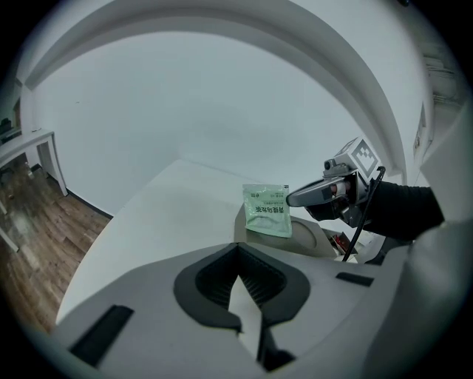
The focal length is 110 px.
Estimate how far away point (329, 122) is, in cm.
40.8
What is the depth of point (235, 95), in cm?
35.7
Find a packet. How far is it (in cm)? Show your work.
Position in the image: (268, 210)
Opposite edges: (244, 211), (289, 211)
Size in the image = 289 - 244 = 45 px
Physical size ≈ 7.9 cm
Depth = focal length · physical size / size in the image = 110 · 7.9 / 45 = 19.3 cm
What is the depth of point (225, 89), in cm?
34.3
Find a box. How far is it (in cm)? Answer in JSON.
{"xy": [313, 237], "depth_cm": 22.7}
